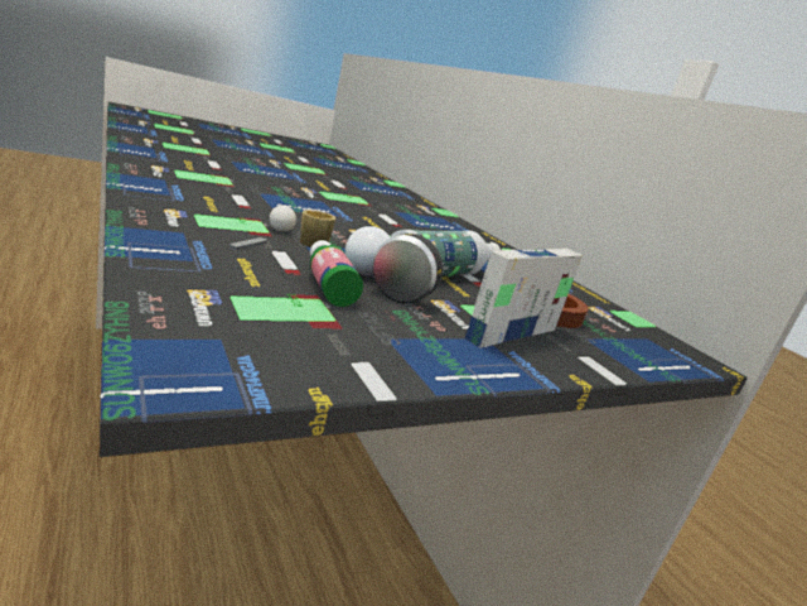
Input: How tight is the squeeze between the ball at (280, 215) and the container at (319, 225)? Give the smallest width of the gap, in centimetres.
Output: 2.1 centimetres.
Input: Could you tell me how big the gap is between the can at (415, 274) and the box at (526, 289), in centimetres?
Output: 6.8 centimetres.
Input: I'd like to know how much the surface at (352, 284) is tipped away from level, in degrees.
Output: 90 deg.
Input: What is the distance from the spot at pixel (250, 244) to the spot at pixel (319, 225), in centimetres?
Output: 10.5 centimetres.
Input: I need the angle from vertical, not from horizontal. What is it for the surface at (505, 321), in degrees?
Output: 0 deg.
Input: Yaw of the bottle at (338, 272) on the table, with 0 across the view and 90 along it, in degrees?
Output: 70 deg.
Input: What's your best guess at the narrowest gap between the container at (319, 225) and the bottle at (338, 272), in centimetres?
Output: 8.0 centimetres.
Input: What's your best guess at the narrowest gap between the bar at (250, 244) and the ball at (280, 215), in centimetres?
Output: 5.6 centimetres.
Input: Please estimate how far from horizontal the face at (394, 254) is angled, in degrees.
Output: 90 deg.
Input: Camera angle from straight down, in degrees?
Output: 70 deg.
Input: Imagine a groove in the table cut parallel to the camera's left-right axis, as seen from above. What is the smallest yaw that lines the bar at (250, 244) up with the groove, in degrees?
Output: 66 deg.
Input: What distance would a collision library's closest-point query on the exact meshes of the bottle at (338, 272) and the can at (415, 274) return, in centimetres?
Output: 2.8 centimetres.
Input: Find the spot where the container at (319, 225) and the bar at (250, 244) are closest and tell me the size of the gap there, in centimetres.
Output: 5.6 centimetres.
